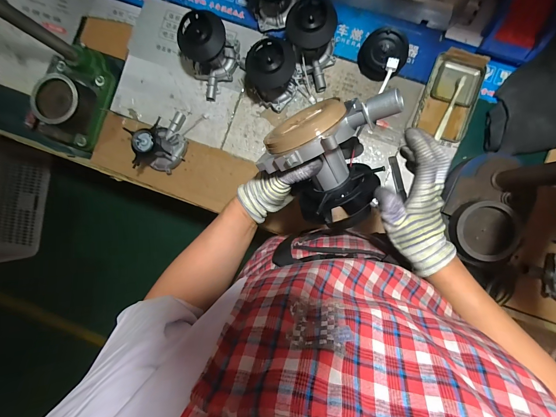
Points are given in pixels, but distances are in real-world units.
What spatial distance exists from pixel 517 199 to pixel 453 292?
1.379 feet

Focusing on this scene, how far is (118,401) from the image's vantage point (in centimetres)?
16.5

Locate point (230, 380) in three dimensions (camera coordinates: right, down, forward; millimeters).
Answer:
(-28, 102, 158)

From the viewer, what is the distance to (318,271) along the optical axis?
0.762 feet

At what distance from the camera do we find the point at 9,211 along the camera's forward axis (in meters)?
1.56

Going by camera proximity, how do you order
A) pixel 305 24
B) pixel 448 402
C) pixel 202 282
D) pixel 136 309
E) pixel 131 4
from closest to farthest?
1. pixel 448 402
2. pixel 136 309
3. pixel 202 282
4. pixel 305 24
5. pixel 131 4

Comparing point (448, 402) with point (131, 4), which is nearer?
point (448, 402)

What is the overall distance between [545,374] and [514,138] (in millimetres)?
524

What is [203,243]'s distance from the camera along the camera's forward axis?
0.35 m

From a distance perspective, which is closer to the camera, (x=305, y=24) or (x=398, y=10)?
(x=305, y=24)

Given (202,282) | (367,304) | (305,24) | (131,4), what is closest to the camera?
(367,304)

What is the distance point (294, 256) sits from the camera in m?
0.38

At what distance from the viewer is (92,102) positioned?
698 mm

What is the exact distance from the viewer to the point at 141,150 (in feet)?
1.99

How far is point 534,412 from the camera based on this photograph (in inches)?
6.13

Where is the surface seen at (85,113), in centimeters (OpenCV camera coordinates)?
(-50.2, -24.9, 69.5)

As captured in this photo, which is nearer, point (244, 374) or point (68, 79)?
point (244, 374)

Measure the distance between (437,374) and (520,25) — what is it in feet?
2.54

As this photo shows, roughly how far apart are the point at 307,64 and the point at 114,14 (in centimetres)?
55.2

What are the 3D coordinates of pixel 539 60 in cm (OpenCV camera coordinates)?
(57.8, -32.7, 55.5)

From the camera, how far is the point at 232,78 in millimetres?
676

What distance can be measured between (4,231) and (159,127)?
4.979 ft

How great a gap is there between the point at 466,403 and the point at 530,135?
2.212 ft
